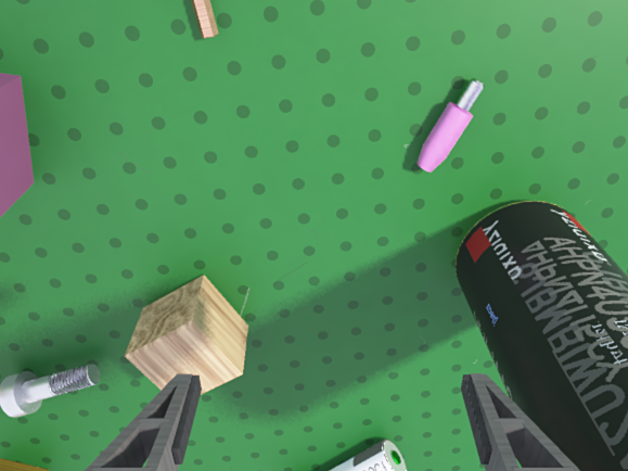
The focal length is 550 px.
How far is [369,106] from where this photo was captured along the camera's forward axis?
0.196 m

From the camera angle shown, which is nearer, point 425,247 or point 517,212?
point 517,212

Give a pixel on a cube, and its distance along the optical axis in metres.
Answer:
(190,336), 0.205 metres

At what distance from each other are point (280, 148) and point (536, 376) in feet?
0.380

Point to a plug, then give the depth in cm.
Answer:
(449,127), 19.1 cm

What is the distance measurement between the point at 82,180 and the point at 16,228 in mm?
36

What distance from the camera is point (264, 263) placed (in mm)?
228

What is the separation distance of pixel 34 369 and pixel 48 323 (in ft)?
0.098

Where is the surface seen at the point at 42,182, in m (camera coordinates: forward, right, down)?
(0.207, -0.102, -0.020)

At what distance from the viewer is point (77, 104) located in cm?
19.3

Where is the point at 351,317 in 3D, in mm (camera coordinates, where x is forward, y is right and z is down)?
(244, 17, 37)

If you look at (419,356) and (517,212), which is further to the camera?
(419,356)

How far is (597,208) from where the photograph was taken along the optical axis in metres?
0.219

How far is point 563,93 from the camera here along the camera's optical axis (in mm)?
195

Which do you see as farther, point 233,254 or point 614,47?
point 233,254

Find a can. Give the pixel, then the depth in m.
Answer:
(574, 345), 0.148 m

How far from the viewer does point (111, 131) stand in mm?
198

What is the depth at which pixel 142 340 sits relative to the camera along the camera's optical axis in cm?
21.3

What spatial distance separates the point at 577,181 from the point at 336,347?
0.411ft

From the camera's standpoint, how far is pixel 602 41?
18.6 centimetres

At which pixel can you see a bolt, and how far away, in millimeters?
(31, 390), 243 millimeters
